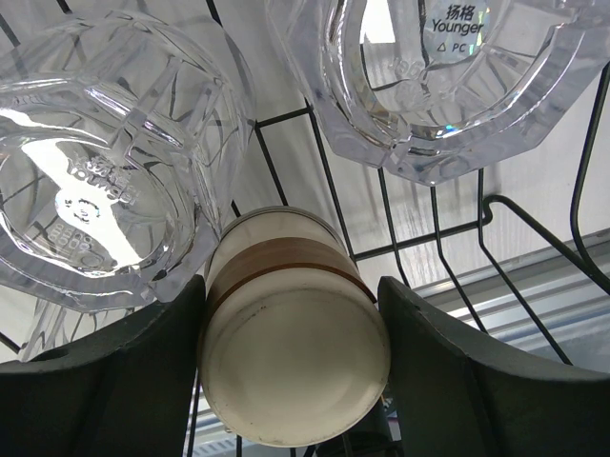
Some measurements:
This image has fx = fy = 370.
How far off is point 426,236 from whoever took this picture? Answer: Around 252 mm.
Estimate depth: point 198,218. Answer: Around 96 mm.
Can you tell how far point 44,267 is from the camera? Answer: Around 99 mm.
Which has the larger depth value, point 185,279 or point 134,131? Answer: Point 185,279.
